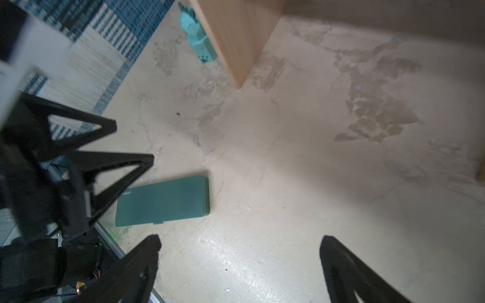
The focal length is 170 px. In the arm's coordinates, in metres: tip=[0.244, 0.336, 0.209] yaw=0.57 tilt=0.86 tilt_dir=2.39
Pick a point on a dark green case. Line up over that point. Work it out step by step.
Dark green case: at (155, 203)
Spot straight below the gripper: (275, 229)
Offset right in the picture ≈ -0.221 m
Offset up in the picture ≈ 0.039 m
Picture right, in the arm's axes = (cos(yaw), sin(yaw)) = (cos(0.57), sin(0.57)) = (0.842, 0.540)
Picture up, in the arm's axes = (-sin(yaw), cos(yaw)) = (-0.540, 0.842)
Move = offset right × picture right + offset up × picture up = -0.221 × (0.842, 0.540) + 0.039 × (-0.540, 0.842) = (-0.207, -0.087) m
New position = tip + move = (0.244, 0.336) + (-0.207, -0.087) = (0.037, 0.249) m
Distance to move = √((-0.207)² + (-0.087)²) = 0.225 m
Lined up before moving (within 0.02 m)? 0.225 ≥ 0.02, so no
